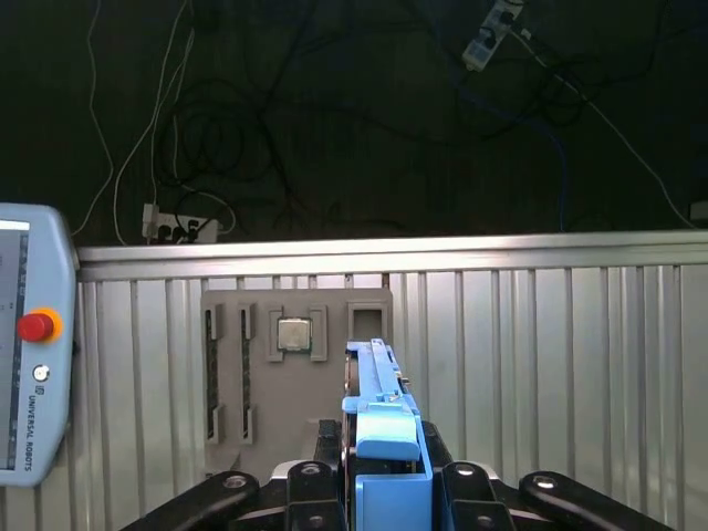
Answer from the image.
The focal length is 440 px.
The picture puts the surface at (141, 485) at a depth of 487 millimetres.
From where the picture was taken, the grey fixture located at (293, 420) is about 474 millimetres away.
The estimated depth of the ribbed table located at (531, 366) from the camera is 478 millimetres.
